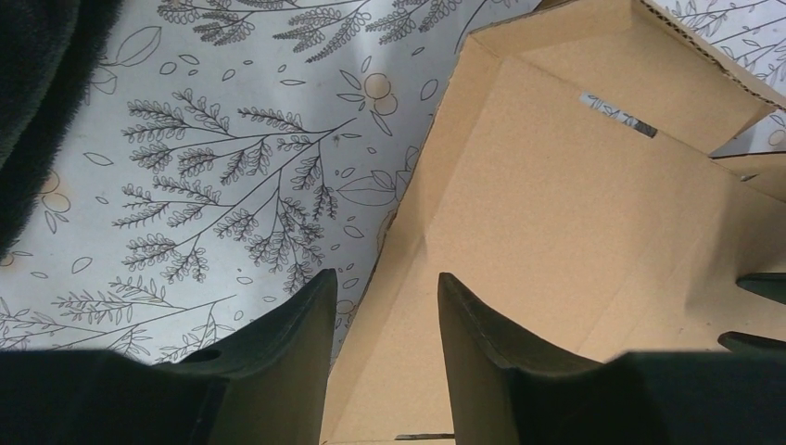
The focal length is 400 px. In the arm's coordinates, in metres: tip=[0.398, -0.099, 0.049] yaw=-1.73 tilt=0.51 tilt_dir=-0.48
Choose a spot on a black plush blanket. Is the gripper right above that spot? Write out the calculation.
Black plush blanket: at (53, 30)
Going straight down, the gripper lands at: (375, 233)
Error right in the image ≈ -0.103 m
Error up in the image ≈ 0.084 m
Image right, in the arm's axes = (cos(yaw), sin(yaw)) = (cos(-1.73), sin(-1.73)) = (-0.159, -0.987)
Image up, in the arm's axes = (-sin(yaw), cos(yaw)) = (0.987, -0.159)
Move = error right · image right + error up · image up = -0.103 · (-0.159, -0.987) + 0.084 · (0.987, -0.159) = (0.099, 0.088) m
Target = tip + move = (0.398, -0.099) + (0.099, 0.088) = (0.497, -0.011) m
Distance to move = √(0.099² + 0.088²) = 0.132 m
Lined up (within 0.02 m)? 0.132 ≥ 0.02, so no
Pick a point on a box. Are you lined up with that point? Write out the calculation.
Box: at (599, 229)
Going straight down, the gripper lands at: (375, 233)
Error right in the image ≈ 0.110 m
Error up in the image ≈ -0.002 m
Image right, in the arm's axes = (cos(yaw), sin(yaw)) = (cos(-1.73), sin(-1.73)) = (-0.159, -0.987)
Image up, in the arm's axes = (-sin(yaw), cos(yaw)) = (0.987, -0.159)
Move = error right · image right + error up · image up = 0.110 · (-0.159, -0.987) + (-0.002) · (0.987, -0.159) = (-0.019, -0.108) m
Target = tip + move = (0.398, -0.099) + (-0.019, -0.108) = (0.379, -0.207) m
Distance to move = √((-0.019)² + (-0.108)²) = 0.110 m
Lined up (within 0.02 m)? 0.110 ≥ 0.02, so no
